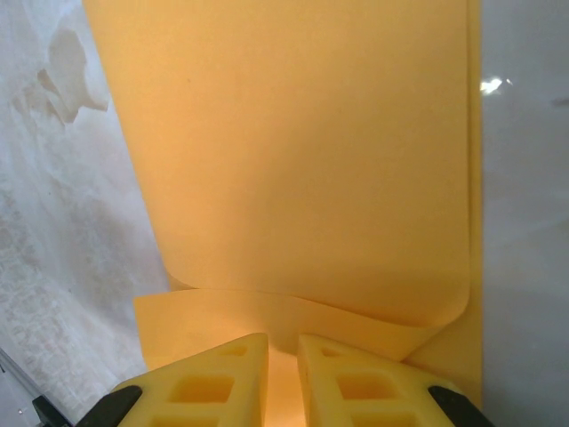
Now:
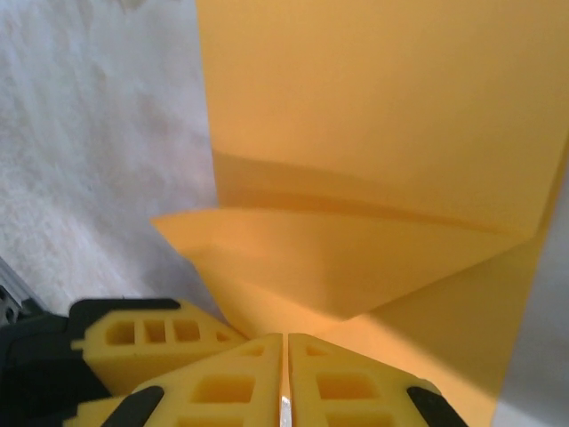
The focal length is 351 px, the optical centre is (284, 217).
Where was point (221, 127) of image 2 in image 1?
[168, 227]
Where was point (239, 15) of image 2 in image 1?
[158, 122]
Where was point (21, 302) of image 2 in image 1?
[33, 402]
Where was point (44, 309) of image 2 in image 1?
[54, 407]
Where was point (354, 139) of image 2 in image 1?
[288, 232]
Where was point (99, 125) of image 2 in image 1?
[64, 231]
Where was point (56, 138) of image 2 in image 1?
[32, 244]
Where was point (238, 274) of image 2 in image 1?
hidden
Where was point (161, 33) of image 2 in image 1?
[97, 143]
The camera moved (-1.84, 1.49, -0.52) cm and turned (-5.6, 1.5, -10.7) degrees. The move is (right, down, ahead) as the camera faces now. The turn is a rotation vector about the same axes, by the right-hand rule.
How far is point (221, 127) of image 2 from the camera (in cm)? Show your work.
Match in image 1: (168, 227)
Lens distortion: small
Corrected for the turn = (168, 227) rotated by (5.6, -1.5, 10.7) degrees = (161, 170)
Disparity in x = 161 - 221 = -60 px
Pixels from centre = 161 - 284 = -123 px
Depth = (focal length * move right - pixels from centre * move ahead) / disparity = (351 * (-1.84) - (-123) * (-0.52)) / (-60) = (-645.84 - 63.96) / (-60) = -709.8 / (-60) = 11.8 cm
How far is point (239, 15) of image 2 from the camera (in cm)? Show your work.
Match in image 1: (158, 122)
Lens distortion: small
Corrected for the turn = (158, 122) rotated by (5.6, -1.5, 10.7) degrees = (167, 59)
Disparity in x = 167 - 239 = -72 px
Pixels from centre = 167 - 284 = -117 px
Depth = (focal length * move right - pixels from centre * move ahead) / disparity = (351 * (-1.84) - (-117) * (-0.52)) / (-72) = (-645.84 - 60.84) / (-72) = -706.68 / (-72) = 9.8 cm
